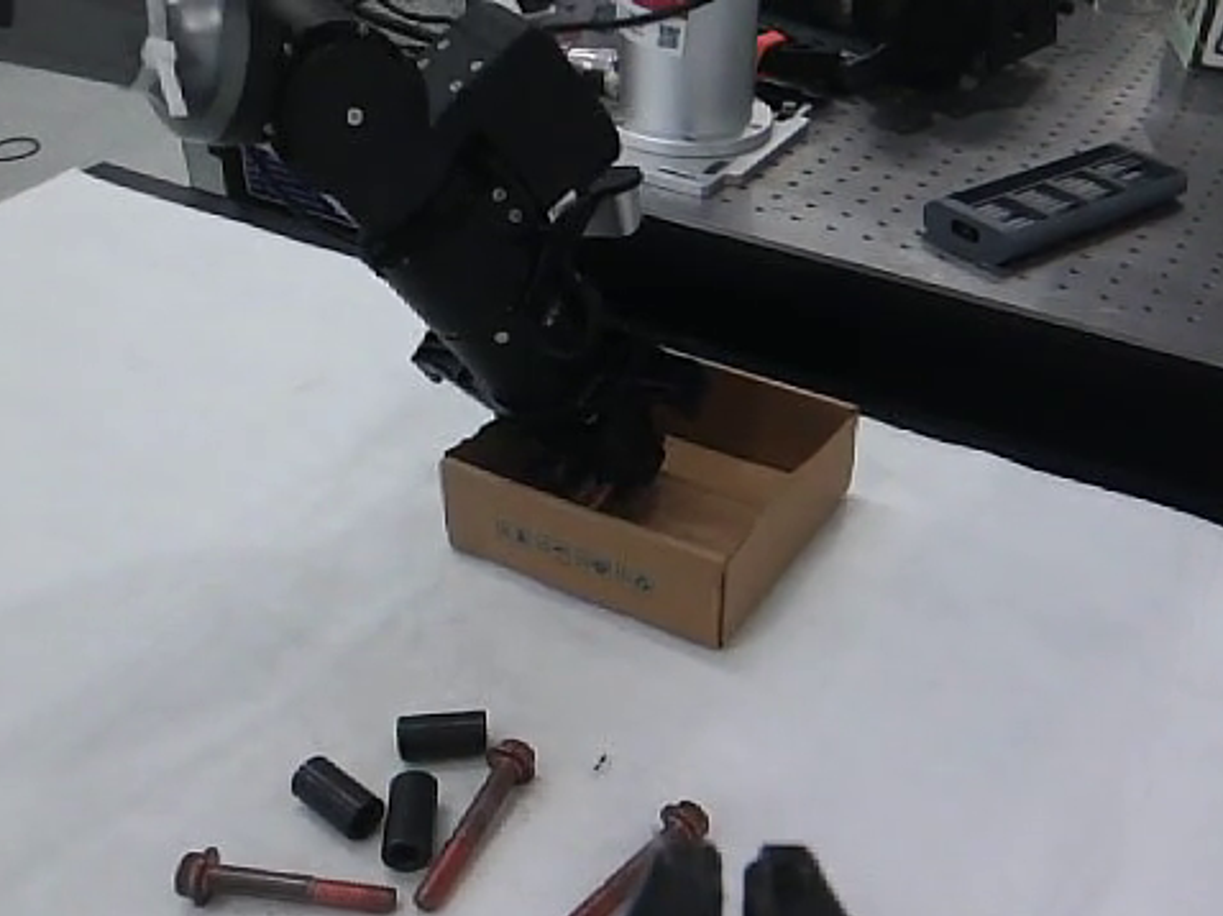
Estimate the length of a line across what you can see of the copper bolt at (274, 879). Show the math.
True size ≈ 6.4 cm
Edge pixels: (177, 875), (369, 883)
Size in the image = √((369 - 177)² + (883 - 875)²) = 192 px
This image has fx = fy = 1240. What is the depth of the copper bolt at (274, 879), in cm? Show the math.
Depth = focal length · true size / size in the image = 1240 · 6.4 / 192 = 41.3 cm
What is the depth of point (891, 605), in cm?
59.1
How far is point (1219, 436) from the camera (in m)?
0.698
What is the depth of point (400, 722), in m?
0.493
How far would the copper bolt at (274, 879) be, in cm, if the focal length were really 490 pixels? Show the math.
Depth = focal length · true size / size in the image = 490 · 6.4 / 192 = 16.3 cm
